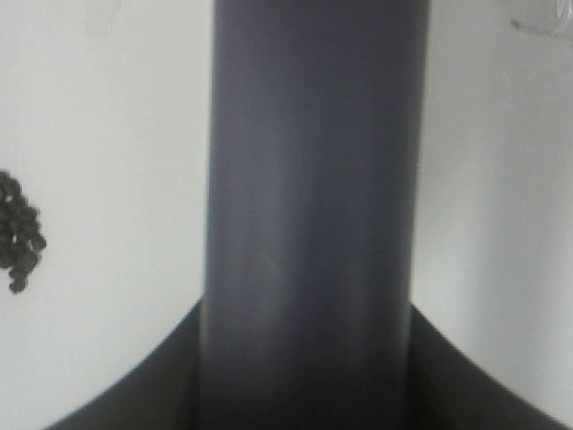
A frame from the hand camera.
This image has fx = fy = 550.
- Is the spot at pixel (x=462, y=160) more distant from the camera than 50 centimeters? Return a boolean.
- False
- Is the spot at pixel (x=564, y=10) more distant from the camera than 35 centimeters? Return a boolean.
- False
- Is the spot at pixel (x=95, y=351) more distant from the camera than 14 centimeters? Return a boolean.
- True
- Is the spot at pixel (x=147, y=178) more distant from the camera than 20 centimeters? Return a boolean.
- True
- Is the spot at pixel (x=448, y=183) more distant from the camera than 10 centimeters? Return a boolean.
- True
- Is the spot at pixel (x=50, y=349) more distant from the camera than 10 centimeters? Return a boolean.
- True
